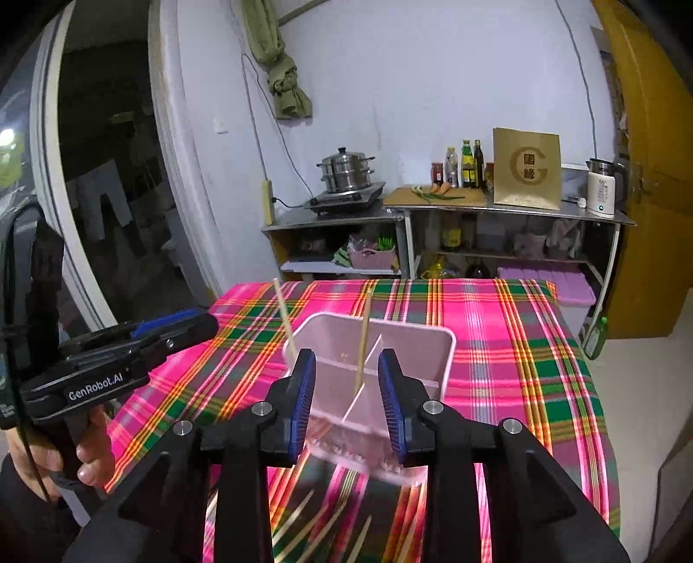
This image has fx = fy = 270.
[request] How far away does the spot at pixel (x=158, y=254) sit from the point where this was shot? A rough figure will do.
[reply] Roughly 259 centimeters.
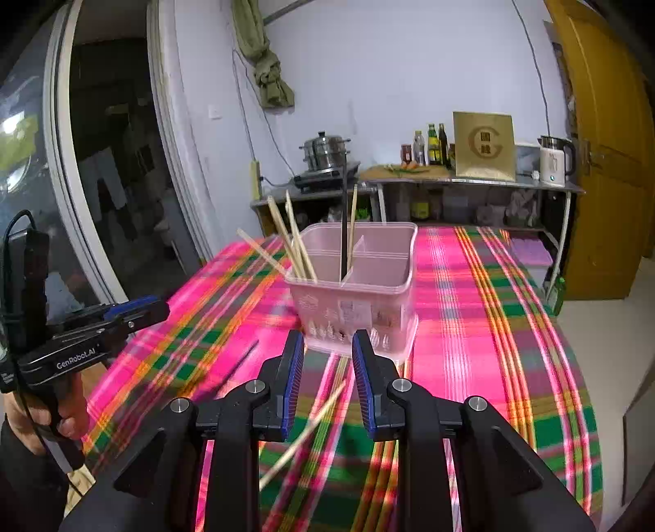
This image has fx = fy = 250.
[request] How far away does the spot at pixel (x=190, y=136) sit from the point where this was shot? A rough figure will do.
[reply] Roughly 98 centimeters.
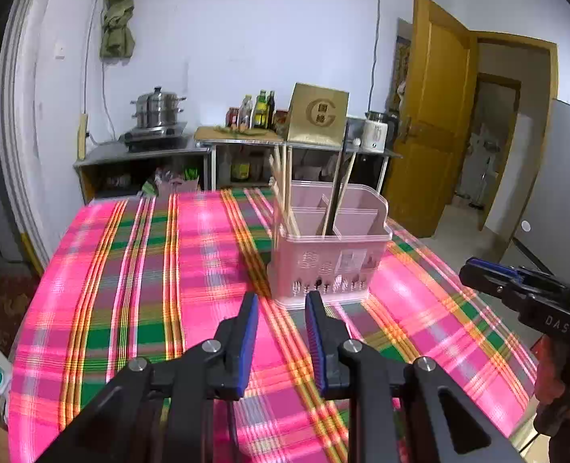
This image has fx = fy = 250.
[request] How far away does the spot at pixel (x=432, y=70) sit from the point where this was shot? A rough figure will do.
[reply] Roughly 118 centimeters.
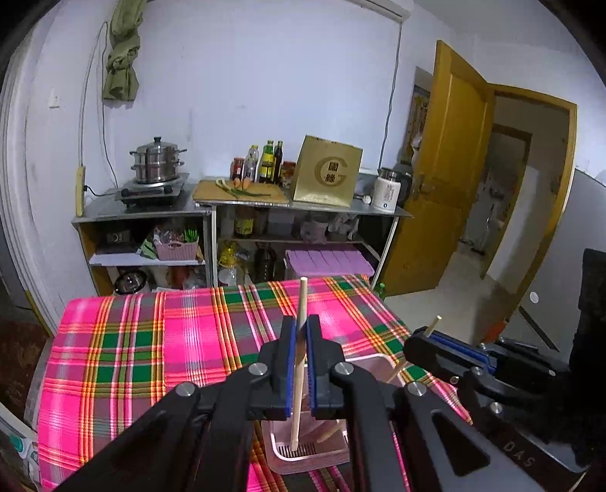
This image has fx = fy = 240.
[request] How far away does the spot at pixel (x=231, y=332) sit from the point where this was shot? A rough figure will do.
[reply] Roughly 41 centimeters.
